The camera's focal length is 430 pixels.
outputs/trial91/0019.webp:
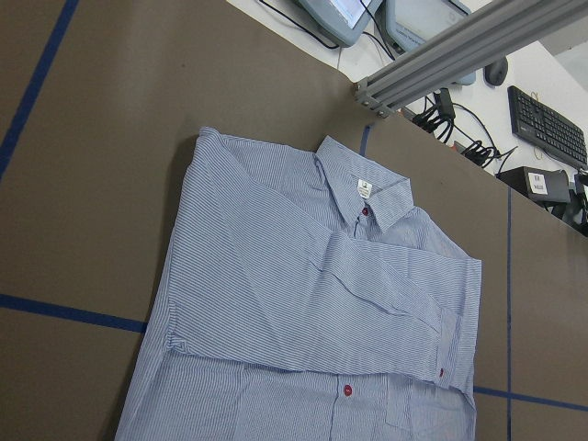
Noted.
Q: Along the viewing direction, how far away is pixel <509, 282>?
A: approx. 80.2 centimetres
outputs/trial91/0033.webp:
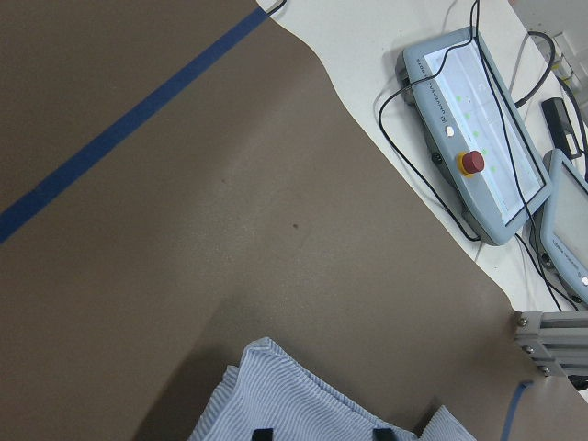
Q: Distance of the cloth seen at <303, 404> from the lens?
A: approx. 25.6 centimetres
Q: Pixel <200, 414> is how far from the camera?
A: approx. 23.3 centimetres
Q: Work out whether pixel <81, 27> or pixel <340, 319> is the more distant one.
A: pixel <340, 319>
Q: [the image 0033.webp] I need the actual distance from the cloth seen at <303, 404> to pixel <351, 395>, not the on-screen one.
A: approx. 5.1 centimetres
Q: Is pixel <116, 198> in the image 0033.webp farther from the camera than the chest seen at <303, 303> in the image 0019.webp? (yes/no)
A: no
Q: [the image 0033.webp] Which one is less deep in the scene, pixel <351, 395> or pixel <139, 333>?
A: pixel <139, 333>
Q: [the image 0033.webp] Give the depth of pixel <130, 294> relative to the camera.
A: approx. 22.6 centimetres
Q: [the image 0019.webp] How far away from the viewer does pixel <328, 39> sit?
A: approx. 78.1 centimetres
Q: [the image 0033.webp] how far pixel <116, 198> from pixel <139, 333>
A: approx. 7.3 centimetres
